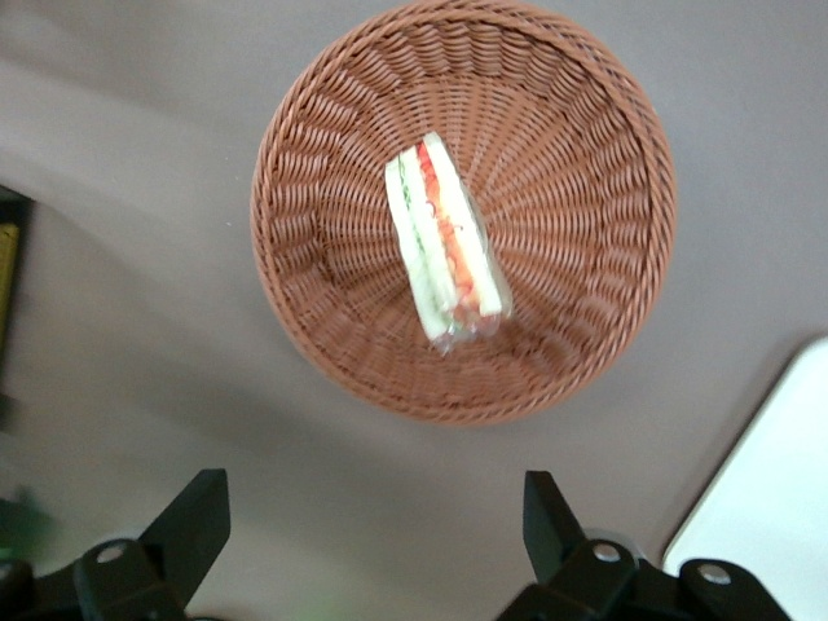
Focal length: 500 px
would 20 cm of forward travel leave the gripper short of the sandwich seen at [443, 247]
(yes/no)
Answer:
no
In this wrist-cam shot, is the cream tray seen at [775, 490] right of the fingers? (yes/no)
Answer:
yes
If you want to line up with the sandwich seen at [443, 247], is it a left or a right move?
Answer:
right
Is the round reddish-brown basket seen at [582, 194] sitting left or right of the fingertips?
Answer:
right
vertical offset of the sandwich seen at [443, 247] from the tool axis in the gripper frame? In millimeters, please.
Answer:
up 70
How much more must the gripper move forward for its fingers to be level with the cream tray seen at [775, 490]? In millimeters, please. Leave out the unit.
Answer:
242
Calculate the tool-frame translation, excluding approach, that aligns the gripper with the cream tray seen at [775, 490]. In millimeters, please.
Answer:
right 320; down 139
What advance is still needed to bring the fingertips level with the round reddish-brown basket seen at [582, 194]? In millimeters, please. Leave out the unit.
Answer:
222
